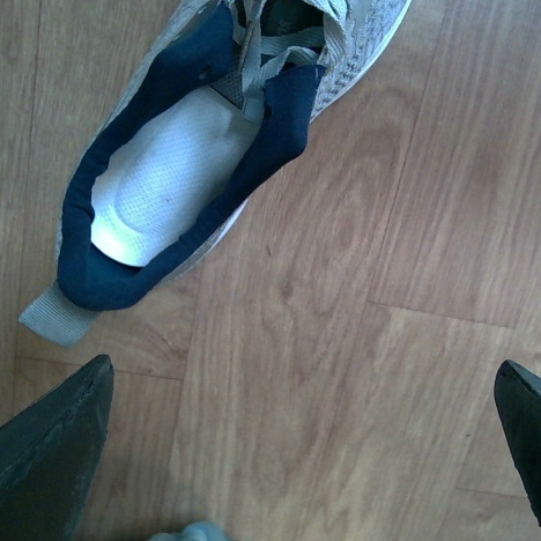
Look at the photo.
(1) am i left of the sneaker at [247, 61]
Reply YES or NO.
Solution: NO
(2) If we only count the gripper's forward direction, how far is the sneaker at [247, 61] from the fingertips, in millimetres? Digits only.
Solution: 111
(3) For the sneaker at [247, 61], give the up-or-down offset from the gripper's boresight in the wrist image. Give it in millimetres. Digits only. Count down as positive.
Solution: -51
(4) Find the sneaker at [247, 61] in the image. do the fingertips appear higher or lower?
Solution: lower
